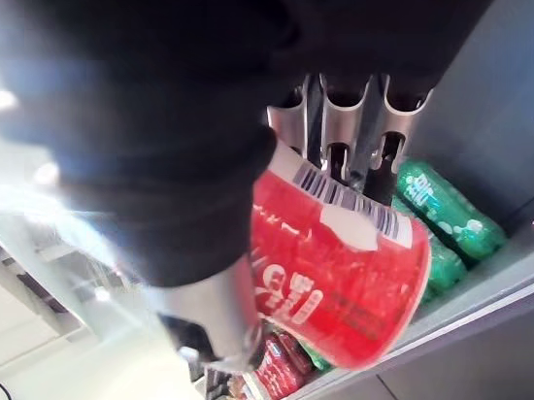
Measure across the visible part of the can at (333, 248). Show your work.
Real size ≈ 5.0 cm
Edges: (287, 331), (364, 196)
Size in the image = √((364 − 287)² + (331 − 196)²) = 155 px
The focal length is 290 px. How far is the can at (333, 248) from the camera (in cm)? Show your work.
Distance = focal length × real size ÷ size in the image = 290 × 5.0 ÷ 155 = 9.4 cm
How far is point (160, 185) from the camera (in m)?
0.05
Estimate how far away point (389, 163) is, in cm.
12.9
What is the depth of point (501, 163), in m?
0.39
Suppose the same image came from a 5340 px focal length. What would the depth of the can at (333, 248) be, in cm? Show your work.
Distance = focal length × real size ÷ size in the image = 5340 × 5.0 ÷ 155 = 172.3 cm
